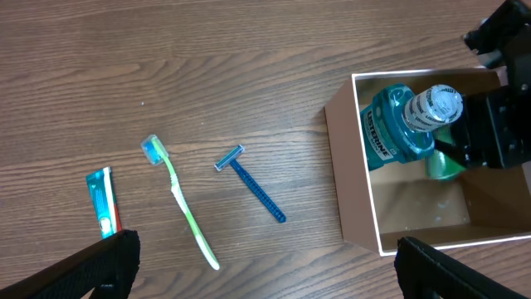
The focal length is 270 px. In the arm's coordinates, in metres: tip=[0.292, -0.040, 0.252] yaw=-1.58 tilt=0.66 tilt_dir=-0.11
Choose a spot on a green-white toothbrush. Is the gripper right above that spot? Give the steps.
Green-white toothbrush: pixel (153, 149)
Going straight down, the gripper lands at: (249, 215)
Offset right in the image ≈ -0.125 m
Offset up in the image ≈ 0.082 m
Image right, in the arm's axes = (cos(yaw), sin(yaw)) = (cos(-1.58), sin(-1.58)) = (-0.009, -1.000)
Image up, in the arm's axes = (-sin(yaw), cos(yaw)) = (1.000, -0.009)
Move = offset right × image right + offset up × image up = -0.125 × (-0.009, -1.000) + 0.082 × (1.000, -0.009) = (0.083, 0.124) m
Target = tip + move = (0.292, -0.040) + (0.083, 0.124) = (0.375, 0.084) m
Distance to move = √(0.083² + 0.124²) = 0.149 m
Lined up (within 0.02 m)? 0.149 ≥ 0.02, so no
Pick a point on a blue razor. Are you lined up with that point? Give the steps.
Blue razor: pixel (229, 160)
Going straight down, the gripper lands at: (249, 215)
Offset right in the image ≈ -0.028 m
Offset up in the image ≈ 0.069 m
Image right, in the arm's axes = (cos(yaw), sin(yaw)) = (cos(-1.58), sin(-1.58)) = (-0.009, -1.000)
Image up, in the arm's axes = (-sin(yaw), cos(yaw)) = (1.000, -0.009)
Move = offset right × image right + offset up × image up = -0.028 × (-0.009, -1.000) + 0.069 × (1.000, -0.009) = (0.069, 0.027) m
Target = tip + move = (0.292, -0.040) + (0.069, 0.027) = (0.361, -0.013) m
Distance to move = √(0.069² + 0.027²) = 0.074 m
Lined up (within 0.02 m)? 0.074 ≥ 0.02, so no
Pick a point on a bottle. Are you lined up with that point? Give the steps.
Bottle: pixel (402, 115)
Going straight down, the gripper lands at: (249, 215)
Offset right in the image ≈ 0.133 m
Offset up in the image ≈ 0.093 m
Image right, in the arm's axes = (cos(yaw), sin(yaw)) = (cos(-1.58), sin(-1.58)) = (-0.009, -1.000)
Image up, in the arm's axes = (-sin(yaw), cos(yaw)) = (1.000, -0.009)
Move = offset right × image right + offset up × image up = 0.133 × (-0.009, -1.000) + 0.093 × (1.000, -0.009) = (0.092, -0.134) m
Target = tip + move = (0.292, -0.040) + (0.092, -0.134) = (0.384, -0.174) m
Distance to move = √(0.092² + (-0.134)²) = 0.163 m
Lined up (within 0.02 m)? 0.163 ≥ 0.02, so no
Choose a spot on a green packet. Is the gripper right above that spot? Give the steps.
Green packet: pixel (98, 179)
Going straight down, the gripper lands at: (249, 215)
Offset right in the image ≈ -0.191 m
Offset up in the image ≈ 0.041 m
Image right, in the arm's axes = (cos(yaw), sin(yaw)) = (cos(-1.58), sin(-1.58)) = (-0.009, -1.000)
Image up, in the arm's axes = (-sin(yaw), cos(yaw)) = (1.000, -0.009)
Move = offset right × image right + offset up × image up = -0.191 × (-0.009, -1.000) + 0.041 × (1.000, -0.009) = (0.043, 0.191) m
Target = tip + move = (0.292, -0.040) + (0.043, 0.191) = (0.335, 0.151) m
Distance to move = √(0.043² + 0.191²) = 0.196 m
Lined up (within 0.02 m)? 0.196 ≥ 0.02, so no
